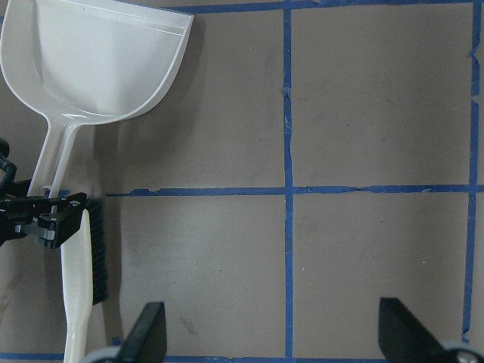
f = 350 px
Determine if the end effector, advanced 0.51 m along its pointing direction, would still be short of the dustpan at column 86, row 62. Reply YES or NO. NO
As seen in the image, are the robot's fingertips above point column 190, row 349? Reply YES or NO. YES
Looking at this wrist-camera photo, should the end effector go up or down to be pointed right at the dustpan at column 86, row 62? up
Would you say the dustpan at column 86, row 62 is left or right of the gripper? left
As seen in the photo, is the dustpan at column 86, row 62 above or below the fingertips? above
